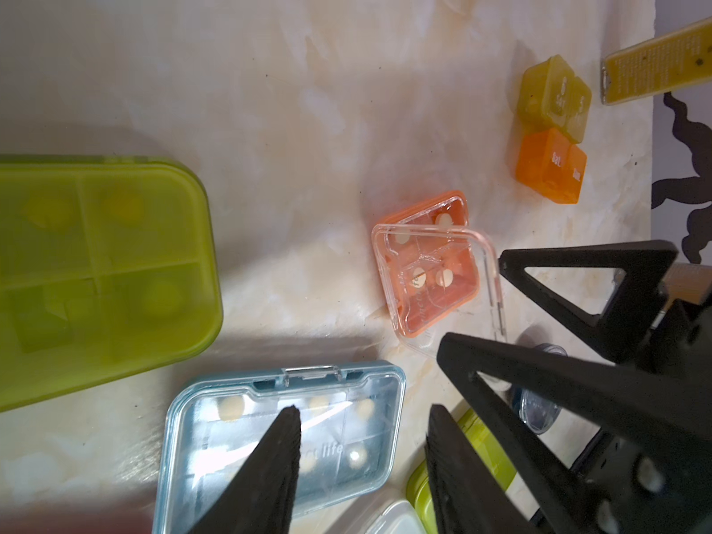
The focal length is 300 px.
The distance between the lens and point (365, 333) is 178 millimetres.
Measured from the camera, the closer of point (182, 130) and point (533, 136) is point (182, 130).
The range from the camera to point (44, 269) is 90 millimetres.
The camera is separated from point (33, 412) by 109 millimetres.
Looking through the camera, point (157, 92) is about 115 millimetres away.
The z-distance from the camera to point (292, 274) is 151 millimetres.
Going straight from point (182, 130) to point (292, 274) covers 74 millimetres.
